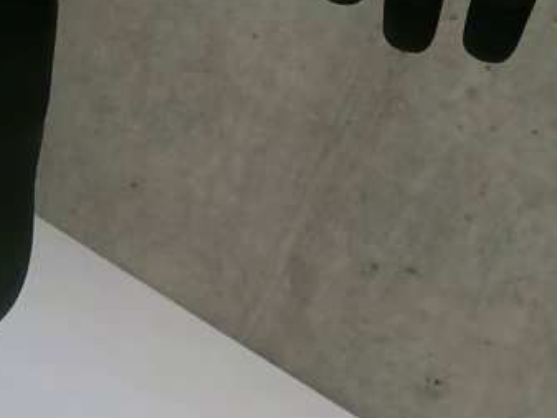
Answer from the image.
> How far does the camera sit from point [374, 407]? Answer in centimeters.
It's about 68.0 centimeters away.
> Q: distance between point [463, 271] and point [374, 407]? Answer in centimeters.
Roughly 17.4 centimeters.
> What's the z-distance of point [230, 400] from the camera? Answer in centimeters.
The depth is 59.5 centimeters.
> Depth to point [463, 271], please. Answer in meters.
Roughly 0.644 meters from the viewpoint.
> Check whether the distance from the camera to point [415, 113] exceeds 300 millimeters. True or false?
true
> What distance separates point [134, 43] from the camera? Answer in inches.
That's 31.4 inches.
